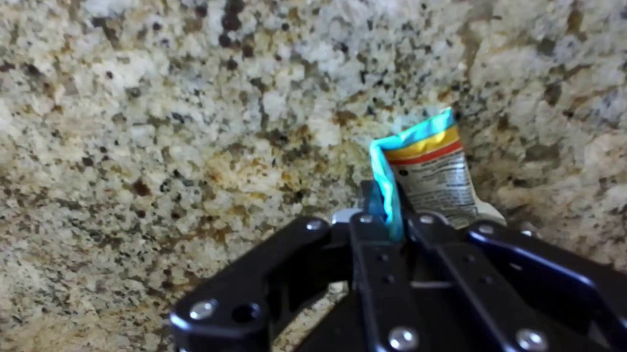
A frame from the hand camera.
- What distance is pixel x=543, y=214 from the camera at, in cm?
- 18.1 centimeters
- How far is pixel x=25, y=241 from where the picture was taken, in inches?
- 7.8 inches
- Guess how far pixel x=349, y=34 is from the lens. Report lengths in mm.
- 147 millimeters
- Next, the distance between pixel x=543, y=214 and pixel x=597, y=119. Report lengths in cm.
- 5.1 centimeters
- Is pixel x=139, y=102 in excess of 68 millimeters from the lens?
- Yes
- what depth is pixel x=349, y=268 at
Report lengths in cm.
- 12.2 centimeters
